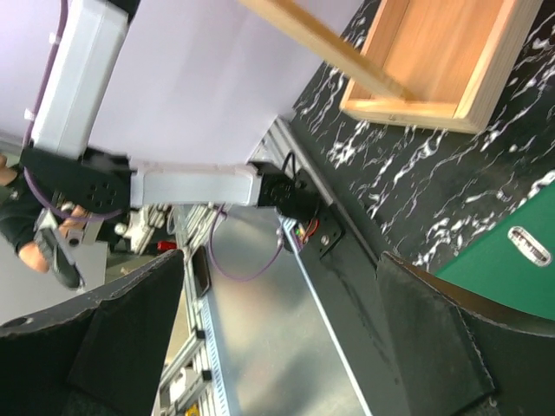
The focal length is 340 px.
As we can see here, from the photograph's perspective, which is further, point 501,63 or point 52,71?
point 501,63

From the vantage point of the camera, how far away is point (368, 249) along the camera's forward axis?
1.770 ft

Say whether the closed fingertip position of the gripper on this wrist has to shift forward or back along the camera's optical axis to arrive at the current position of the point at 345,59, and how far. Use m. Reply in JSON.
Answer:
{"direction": "forward", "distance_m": 0.260}

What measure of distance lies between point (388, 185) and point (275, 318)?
336 mm

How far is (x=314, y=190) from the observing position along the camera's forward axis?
65.9 centimetres

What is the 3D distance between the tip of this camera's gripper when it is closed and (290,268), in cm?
52.8

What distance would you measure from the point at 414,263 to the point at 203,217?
729mm

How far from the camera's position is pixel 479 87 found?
0.40 metres

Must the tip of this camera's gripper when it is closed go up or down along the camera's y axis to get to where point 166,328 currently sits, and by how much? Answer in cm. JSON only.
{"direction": "down", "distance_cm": 2.5}

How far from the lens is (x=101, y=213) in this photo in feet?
1.44

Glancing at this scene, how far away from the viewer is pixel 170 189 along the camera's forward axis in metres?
0.48

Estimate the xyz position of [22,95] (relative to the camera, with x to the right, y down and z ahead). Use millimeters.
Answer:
(-515, -232, 670)

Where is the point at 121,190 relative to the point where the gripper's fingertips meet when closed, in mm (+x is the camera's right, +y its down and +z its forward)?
(-204, -47, 289)

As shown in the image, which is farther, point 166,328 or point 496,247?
point 496,247

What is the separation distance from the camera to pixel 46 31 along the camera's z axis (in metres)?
0.61

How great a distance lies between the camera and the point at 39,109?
38.6cm

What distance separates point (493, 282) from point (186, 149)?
0.72 metres

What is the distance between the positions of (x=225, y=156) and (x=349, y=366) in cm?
59.3

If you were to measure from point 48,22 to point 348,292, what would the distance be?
27.86 inches

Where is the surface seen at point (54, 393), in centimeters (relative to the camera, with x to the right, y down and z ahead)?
(-4.5, 3.6, 6.6)

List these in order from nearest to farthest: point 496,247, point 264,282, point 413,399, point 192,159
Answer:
point 413,399 → point 496,247 → point 264,282 → point 192,159

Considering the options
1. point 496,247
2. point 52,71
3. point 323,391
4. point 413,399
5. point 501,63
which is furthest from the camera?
point 323,391

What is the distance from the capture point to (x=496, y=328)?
0.07 metres

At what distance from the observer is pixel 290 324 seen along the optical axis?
62.6cm

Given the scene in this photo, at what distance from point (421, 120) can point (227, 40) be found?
0.44 metres

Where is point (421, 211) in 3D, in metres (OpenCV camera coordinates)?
(0.198, 0.000, 0.476)

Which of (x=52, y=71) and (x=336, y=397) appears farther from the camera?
(x=336, y=397)
